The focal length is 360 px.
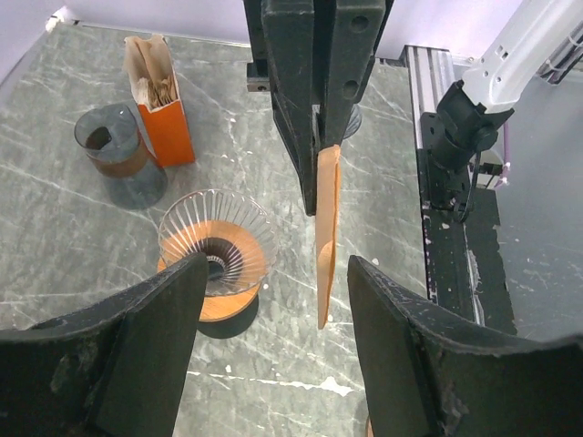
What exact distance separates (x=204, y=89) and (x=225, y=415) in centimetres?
52.4

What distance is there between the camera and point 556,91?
70.9cm

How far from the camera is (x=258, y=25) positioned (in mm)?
175

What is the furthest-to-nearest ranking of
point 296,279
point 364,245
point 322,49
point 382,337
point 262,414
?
point 364,245 → point 296,279 → point 262,414 → point 322,49 → point 382,337

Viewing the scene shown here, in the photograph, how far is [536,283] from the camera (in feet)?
1.67

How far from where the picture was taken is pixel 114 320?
76mm

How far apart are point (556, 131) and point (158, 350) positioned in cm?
79.7

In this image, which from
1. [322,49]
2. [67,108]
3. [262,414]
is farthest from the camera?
[67,108]

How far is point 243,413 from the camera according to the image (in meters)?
0.41

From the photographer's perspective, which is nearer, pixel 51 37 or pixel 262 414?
pixel 262 414

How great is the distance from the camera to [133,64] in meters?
0.47

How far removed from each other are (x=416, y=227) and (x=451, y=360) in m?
0.51

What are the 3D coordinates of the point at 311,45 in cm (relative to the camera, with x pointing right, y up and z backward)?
(0.9, 7.9, -16.1)

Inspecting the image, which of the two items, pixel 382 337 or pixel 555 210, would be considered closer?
pixel 382 337

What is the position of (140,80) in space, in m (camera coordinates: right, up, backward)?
(-0.204, 0.191, -0.482)

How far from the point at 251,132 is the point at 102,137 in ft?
0.80

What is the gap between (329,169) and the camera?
0.20 m

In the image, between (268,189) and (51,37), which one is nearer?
(268,189)

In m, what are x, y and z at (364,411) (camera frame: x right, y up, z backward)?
(0.088, -0.226, -0.419)

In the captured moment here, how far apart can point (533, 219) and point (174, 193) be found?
1.844 feet

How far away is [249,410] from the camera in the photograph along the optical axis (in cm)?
41.2

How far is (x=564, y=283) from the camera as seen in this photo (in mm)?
512

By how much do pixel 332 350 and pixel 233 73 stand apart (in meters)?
0.52
